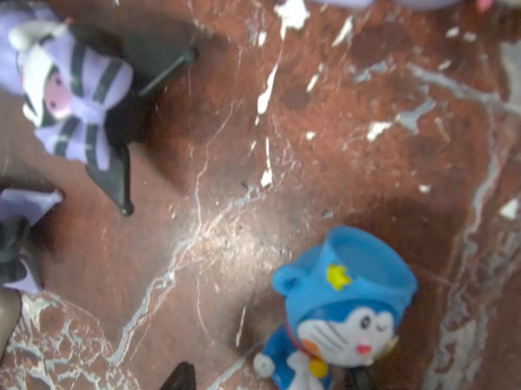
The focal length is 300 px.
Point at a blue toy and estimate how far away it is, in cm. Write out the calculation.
Pixel: (338, 310)
Endpoints: (279, 268), (372, 363)
Size in the image = sqrt((372 - 279)**2 + (363 - 268)**2) = 133 px
Physical size ~ 3.0 cm
Depth = focal length * physical size / size in the image = 300 * 3.0 / 133 = 6.8 cm
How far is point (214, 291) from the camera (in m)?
0.11
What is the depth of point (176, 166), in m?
0.11
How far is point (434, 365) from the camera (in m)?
0.09
